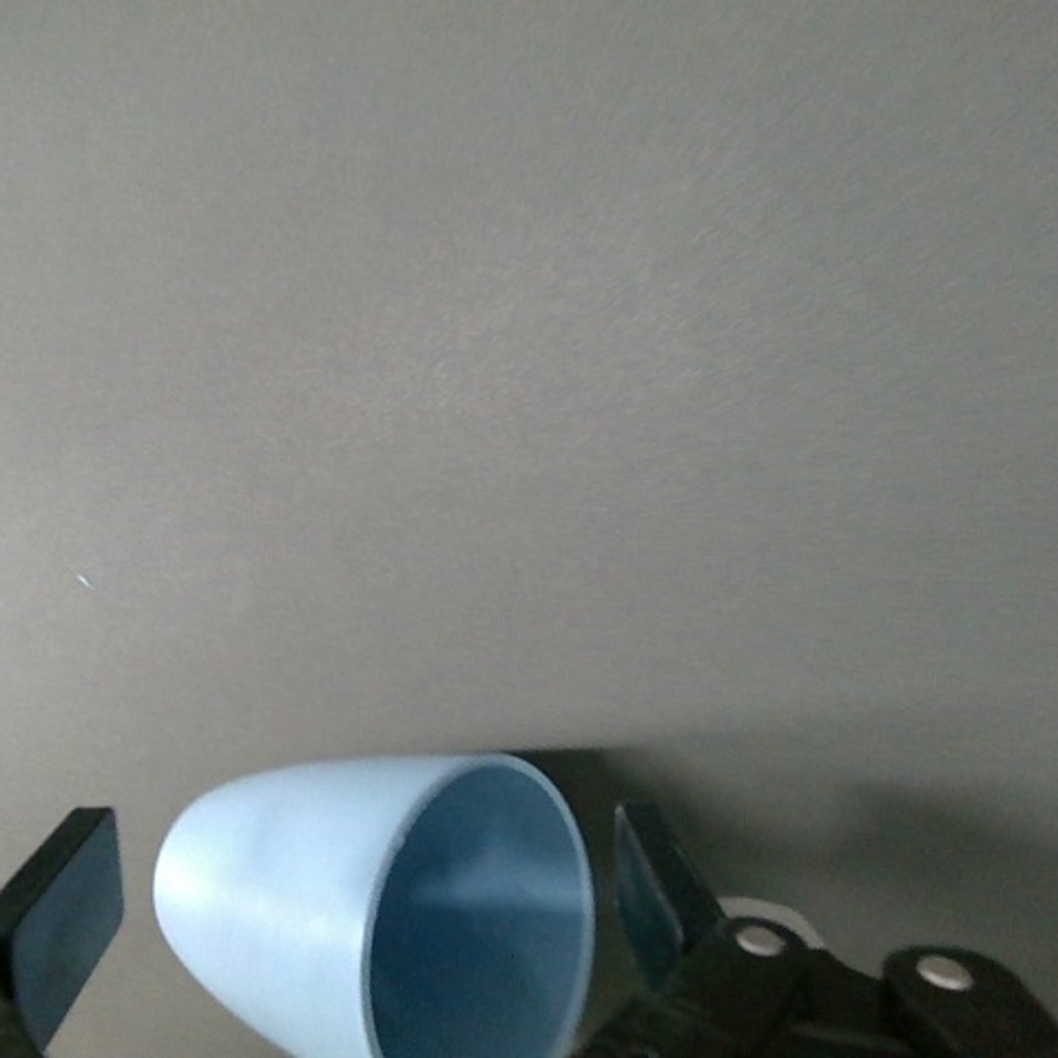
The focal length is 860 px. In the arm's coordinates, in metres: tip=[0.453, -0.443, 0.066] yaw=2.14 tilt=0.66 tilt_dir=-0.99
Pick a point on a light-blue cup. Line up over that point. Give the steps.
Light-blue cup: at (397, 904)
Where the gripper would land: (426, 828)
Offset right in the picture ≈ -0.048 m
Offset up in the picture ≈ -0.052 m
Picture right, in the arm's axes = (cos(yaw), sin(yaw)) = (cos(2.14), sin(2.14)) = (-0.539, 0.842)
Picture up, in the arm's axes = (-sin(yaw), cos(yaw)) = (-0.842, -0.539)
Move = offset right × picture right + offset up × picture up = -0.048 × (-0.539, 0.842) + (-0.052) × (-0.842, -0.539) = (0.070, -0.012) m
New position = tip + move = (0.453, -0.443) + (0.070, -0.012) = (0.523, -0.455) m
Length of the move = √(0.070² + (-0.012)²) = 0.071 m
Already lined up (within 0.02 m)? 0.071 ≥ 0.02, so no
